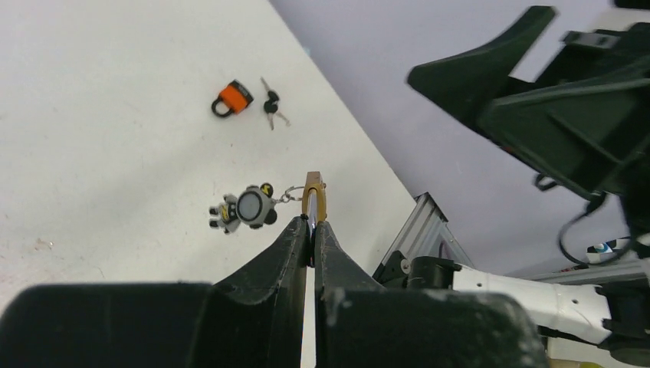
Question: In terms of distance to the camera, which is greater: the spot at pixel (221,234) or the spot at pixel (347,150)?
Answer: spot at pixel (347,150)

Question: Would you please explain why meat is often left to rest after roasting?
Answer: Resting helps the meat keep its juices when it is sliced.

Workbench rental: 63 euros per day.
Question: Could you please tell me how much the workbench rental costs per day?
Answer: 63 euros per day

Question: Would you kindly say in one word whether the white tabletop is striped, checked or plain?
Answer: Plain

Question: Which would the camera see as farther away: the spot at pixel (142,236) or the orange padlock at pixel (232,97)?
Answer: orange padlock at pixel (232,97)

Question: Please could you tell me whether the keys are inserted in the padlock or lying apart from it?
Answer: The keys are lying on the table, apart from the padlock.

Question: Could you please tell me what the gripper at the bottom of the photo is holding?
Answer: It is holding the gold-coloured clasp of a keychain with a small grey figure attached.

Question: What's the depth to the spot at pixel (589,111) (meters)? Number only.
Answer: 0.17

